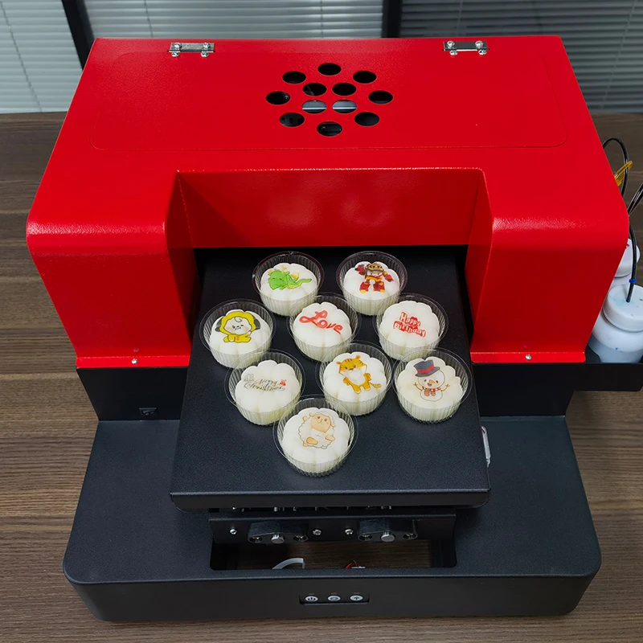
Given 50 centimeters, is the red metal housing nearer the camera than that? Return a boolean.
False
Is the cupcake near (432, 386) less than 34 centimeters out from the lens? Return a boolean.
False
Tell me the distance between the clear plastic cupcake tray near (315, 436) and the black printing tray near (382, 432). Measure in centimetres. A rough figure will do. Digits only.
5
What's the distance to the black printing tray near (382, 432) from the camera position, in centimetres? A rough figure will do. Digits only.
83
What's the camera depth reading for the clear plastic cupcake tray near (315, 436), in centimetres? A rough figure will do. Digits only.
81
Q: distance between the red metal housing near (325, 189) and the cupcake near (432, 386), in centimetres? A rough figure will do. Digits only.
17
